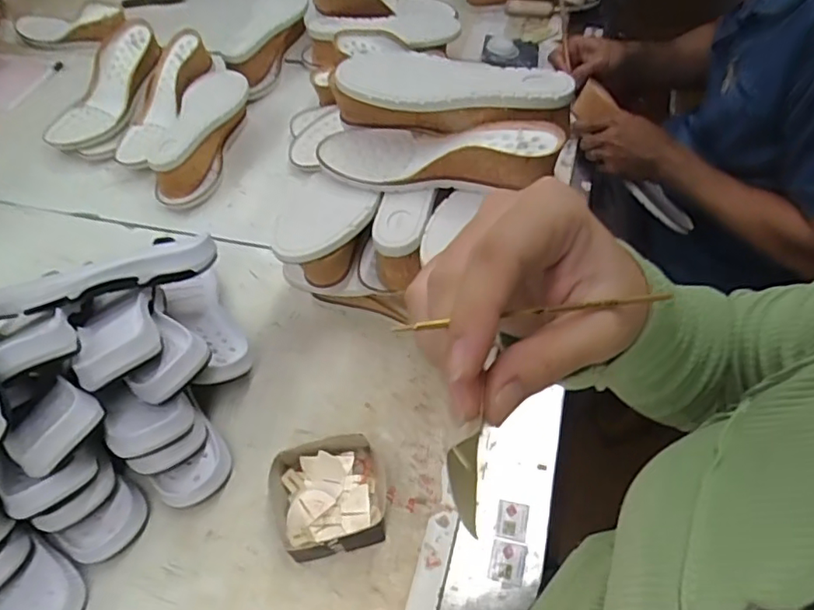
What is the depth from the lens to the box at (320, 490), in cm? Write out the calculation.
Edges: (273, 511), (385, 481)
Actual size across the view: about 11.2 cm
Size in pixels = sqrt((385 - 273)^2 + (511 - 481)^2) = 116 px
Focal length: about 580 px
Distance = focal length * actual size / size in pixels = 580 * 11.2 / 116 = 56.0 cm
